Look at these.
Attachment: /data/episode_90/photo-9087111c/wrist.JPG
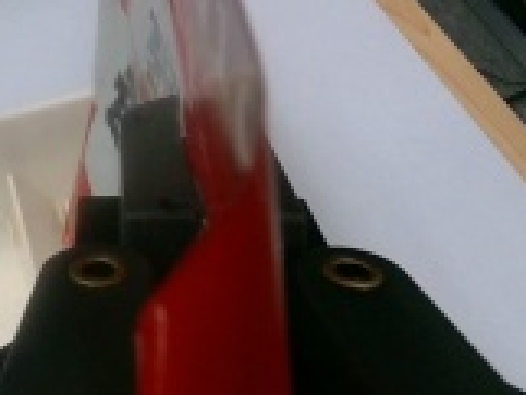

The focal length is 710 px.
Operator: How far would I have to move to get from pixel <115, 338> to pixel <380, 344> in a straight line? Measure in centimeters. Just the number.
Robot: 2
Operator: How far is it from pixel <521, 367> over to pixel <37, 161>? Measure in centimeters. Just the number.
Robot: 24
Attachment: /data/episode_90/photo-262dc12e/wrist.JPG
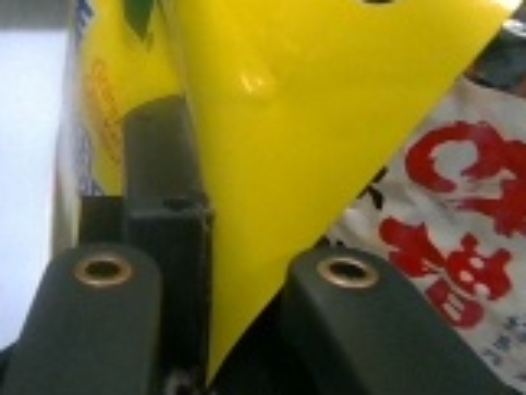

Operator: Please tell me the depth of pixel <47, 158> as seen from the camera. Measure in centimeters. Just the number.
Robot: 33
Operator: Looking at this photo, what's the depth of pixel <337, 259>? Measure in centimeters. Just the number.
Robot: 8
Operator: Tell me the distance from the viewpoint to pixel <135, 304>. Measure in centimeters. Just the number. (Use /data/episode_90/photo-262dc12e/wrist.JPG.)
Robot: 7
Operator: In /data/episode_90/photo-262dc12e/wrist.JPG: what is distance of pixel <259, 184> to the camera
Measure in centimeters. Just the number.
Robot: 8
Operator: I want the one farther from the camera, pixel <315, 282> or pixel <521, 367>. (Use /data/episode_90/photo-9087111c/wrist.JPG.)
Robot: pixel <521, 367>
